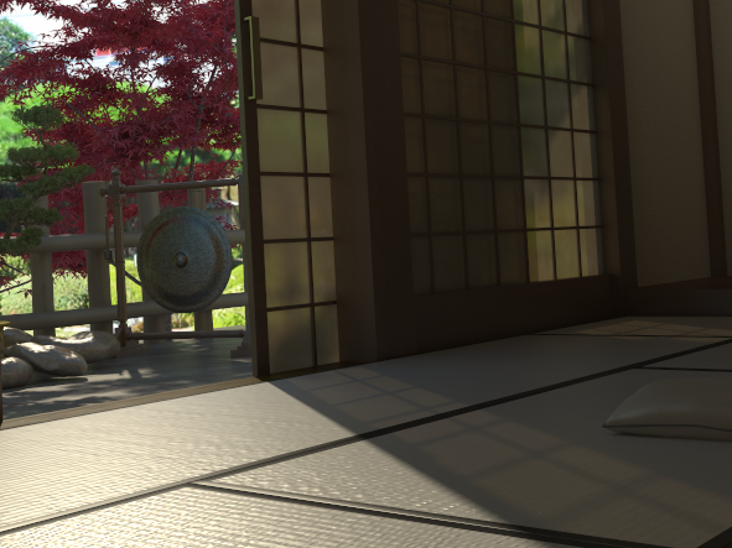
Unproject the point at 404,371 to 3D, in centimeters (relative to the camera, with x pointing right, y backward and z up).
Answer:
(13, -377, -33)

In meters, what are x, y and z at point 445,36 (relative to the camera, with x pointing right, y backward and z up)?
(0.35, -4.75, 1.04)

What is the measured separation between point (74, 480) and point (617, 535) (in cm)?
111

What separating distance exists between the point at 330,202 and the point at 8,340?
2.12 m

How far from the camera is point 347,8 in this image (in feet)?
13.7

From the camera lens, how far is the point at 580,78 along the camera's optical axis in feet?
18.7

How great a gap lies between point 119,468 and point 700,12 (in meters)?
5.56

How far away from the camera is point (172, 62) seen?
8.38 meters

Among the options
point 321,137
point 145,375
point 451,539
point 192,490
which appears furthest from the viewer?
point 145,375

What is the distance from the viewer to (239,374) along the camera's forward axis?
4952mm

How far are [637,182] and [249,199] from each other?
2908 millimetres

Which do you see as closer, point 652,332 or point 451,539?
point 451,539

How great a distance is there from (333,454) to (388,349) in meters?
1.91

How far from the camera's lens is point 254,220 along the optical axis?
13.0 feet

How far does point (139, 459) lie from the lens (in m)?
2.40

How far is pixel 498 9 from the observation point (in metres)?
5.09

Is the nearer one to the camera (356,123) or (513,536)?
(513,536)

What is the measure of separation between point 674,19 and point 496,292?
2.66m

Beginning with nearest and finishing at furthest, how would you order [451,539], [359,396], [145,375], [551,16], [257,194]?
[451,539] < [359,396] < [257,194] < [145,375] < [551,16]

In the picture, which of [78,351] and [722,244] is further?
[722,244]

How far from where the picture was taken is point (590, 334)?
479 centimetres

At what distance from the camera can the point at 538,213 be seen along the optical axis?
17.4ft

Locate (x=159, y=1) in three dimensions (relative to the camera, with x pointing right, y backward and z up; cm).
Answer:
(-147, -769, 194)
